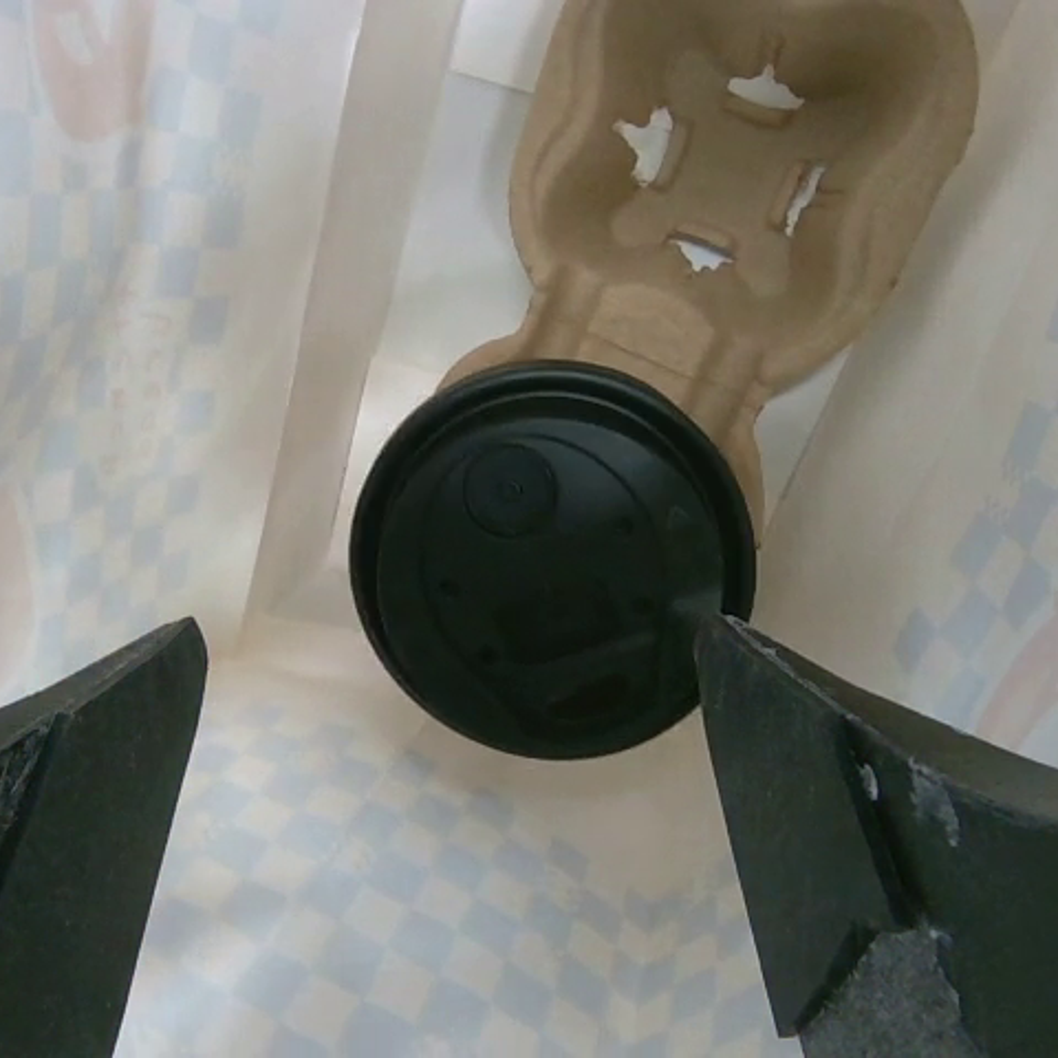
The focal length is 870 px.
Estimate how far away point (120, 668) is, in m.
0.118
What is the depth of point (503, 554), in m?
0.189
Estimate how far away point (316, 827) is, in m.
0.205
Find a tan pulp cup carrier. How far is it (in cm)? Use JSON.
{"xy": [882, 71], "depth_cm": 21.7}
